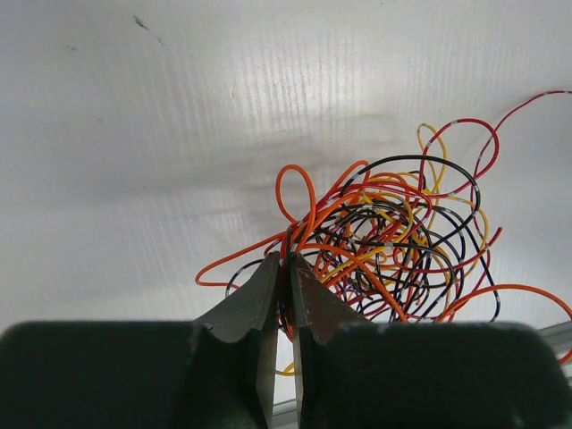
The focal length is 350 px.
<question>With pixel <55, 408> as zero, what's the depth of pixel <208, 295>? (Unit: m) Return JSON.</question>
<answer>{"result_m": 0.197}</answer>
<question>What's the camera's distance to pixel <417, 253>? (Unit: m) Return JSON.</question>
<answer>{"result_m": 0.187}</answer>
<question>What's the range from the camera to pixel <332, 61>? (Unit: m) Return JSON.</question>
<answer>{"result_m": 0.190}</answer>
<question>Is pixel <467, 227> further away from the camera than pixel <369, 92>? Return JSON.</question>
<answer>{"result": true}</answer>
